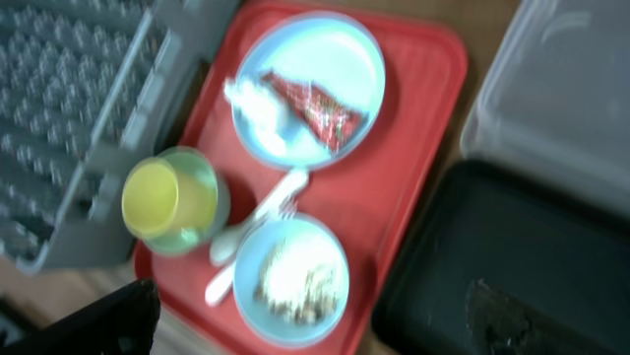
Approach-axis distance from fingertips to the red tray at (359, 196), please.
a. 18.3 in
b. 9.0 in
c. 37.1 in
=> b
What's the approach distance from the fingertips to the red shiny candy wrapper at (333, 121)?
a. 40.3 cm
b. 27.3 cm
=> b
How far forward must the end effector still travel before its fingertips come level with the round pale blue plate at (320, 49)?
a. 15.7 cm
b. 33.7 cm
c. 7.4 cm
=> b
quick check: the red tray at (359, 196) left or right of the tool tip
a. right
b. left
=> a
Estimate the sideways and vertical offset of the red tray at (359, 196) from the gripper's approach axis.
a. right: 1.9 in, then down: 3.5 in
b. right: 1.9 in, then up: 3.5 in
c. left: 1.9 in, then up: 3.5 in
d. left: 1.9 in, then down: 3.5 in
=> a
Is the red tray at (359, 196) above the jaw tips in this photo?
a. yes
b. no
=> a
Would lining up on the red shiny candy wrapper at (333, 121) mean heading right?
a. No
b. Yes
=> b
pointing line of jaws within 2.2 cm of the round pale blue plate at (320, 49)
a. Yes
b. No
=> b
